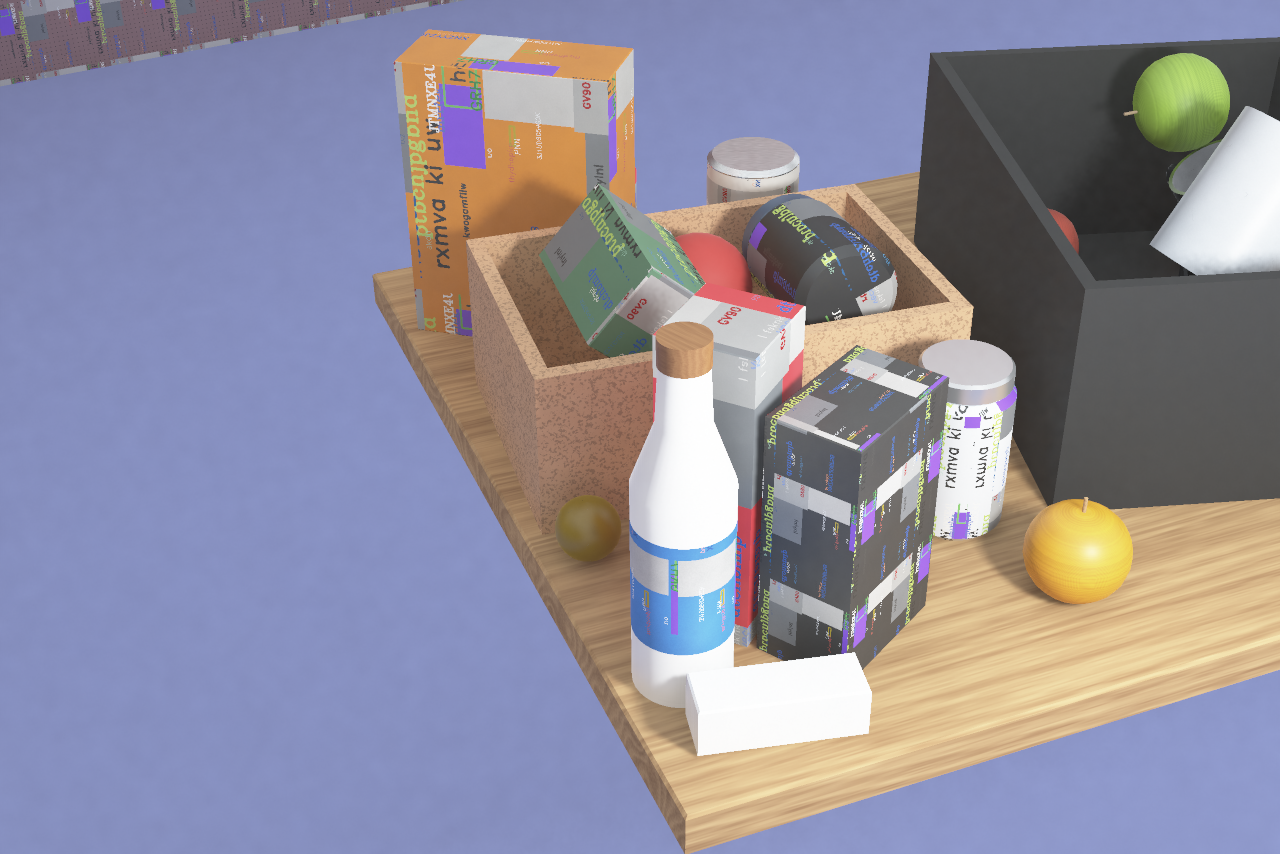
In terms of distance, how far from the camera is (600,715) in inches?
88.48

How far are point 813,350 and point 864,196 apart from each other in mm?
210

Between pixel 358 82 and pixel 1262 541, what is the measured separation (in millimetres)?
3276

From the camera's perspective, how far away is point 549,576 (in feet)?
3.595

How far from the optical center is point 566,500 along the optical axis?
1.123 metres

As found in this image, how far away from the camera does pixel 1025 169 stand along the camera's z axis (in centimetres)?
144.2

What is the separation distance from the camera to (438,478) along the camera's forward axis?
2704 mm

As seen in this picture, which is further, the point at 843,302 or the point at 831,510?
the point at 843,302

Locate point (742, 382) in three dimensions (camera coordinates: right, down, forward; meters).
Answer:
(0.056, -0.024, 0.936)

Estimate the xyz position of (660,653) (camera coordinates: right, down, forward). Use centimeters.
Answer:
(1.2, 12.8, 97.3)

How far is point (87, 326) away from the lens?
3.117 metres

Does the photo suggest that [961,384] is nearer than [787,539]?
No

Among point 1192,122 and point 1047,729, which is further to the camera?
point 1192,122

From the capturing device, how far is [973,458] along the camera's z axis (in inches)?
42.54

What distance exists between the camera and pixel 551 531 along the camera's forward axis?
1133 millimetres

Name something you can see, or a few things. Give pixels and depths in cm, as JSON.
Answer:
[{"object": "jar", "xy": [973, 435], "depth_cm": 107.1}, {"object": "box", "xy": [503, 148], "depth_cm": 125.2}]

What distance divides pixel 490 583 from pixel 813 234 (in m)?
1.407

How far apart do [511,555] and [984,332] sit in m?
1.358
